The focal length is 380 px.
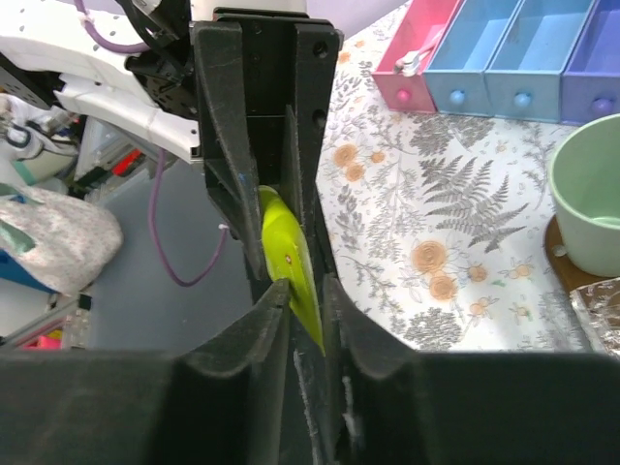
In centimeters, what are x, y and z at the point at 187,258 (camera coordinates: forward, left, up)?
(66.4, 21.5, -3.7)

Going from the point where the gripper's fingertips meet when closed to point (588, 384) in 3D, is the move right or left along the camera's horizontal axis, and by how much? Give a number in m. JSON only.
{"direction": "right", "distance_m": 0.025}

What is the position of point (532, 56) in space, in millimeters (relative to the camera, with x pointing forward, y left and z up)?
(480, -283, 230)

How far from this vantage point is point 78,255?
2.337 feet

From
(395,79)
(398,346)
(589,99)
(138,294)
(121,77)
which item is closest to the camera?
(398,346)

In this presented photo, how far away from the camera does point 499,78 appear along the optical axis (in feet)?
1.369

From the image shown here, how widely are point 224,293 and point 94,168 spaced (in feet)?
1.970

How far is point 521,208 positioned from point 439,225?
8.9 centimetres

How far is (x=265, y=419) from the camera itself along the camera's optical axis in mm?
66

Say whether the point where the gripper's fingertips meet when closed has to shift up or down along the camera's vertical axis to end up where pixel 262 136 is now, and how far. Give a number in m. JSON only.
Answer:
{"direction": "up", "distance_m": 0.078}

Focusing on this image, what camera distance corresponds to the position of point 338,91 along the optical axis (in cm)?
64.6

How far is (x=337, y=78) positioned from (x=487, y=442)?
69.7 centimetres

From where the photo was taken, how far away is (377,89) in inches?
23.72

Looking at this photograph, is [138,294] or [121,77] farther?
[138,294]

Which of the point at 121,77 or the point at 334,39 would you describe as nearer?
the point at 334,39

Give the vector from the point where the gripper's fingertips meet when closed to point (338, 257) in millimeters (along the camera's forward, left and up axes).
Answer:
(357, -39, -8)

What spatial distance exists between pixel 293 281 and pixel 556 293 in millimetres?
331

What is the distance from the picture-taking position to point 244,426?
5.7cm

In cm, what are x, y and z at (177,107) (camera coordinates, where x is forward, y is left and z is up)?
(33.2, 11.6, 11.4)

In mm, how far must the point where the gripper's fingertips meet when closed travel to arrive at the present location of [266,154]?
110

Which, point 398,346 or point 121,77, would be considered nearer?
point 398,346

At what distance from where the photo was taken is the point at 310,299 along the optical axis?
14.2 centimetres

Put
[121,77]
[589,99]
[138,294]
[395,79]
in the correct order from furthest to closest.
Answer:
[138,294], [395,79], [589,99], [121,77]

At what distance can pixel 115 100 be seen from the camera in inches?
17.56

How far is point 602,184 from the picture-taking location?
311 millimetres

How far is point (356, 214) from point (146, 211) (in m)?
0.491

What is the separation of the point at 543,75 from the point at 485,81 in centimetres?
6.2
